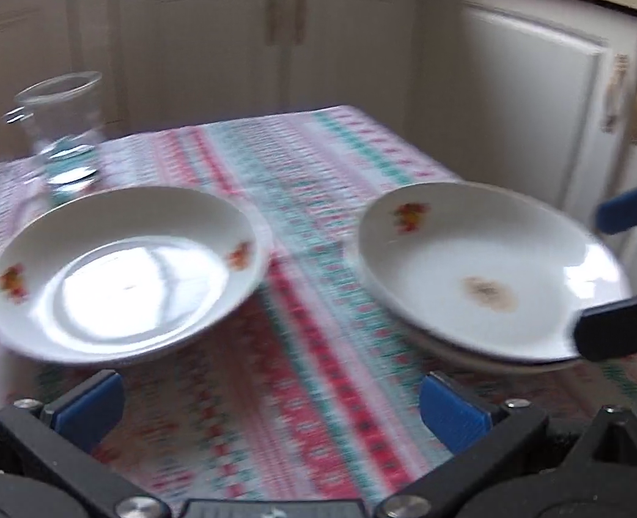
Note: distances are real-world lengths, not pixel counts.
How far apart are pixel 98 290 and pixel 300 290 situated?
13.3 cm

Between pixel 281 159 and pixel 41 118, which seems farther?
pixel 281 159

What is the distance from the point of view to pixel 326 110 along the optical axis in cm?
57.9

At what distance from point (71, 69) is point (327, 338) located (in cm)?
87.2

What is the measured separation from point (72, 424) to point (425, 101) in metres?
1.209

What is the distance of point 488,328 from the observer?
0.261 meters

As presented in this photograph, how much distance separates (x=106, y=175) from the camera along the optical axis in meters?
0.412

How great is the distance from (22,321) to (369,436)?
20.5 cm

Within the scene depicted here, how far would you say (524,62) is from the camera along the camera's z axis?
0.807 m

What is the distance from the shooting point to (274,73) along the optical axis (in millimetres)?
1009

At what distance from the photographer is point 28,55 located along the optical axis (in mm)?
732

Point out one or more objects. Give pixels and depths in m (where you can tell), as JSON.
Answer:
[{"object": "tablecloth", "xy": [297, 199], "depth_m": 0.386}, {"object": "clean plate", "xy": [129, 278], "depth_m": 0.284}, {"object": "glass pitcher", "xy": [65, 134]}, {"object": "brown stain", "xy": [490, 293], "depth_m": 0.291}]

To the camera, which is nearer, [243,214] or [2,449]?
[2,449]

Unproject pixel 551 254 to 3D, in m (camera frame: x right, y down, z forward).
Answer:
(0.174, -0.004, 0.307)

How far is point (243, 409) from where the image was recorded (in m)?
0.213

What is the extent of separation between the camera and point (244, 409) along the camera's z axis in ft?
0.699

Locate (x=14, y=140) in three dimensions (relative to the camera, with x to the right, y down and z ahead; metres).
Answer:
(-0.661, -0.267, 0.812)

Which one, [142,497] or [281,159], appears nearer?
[142,497]
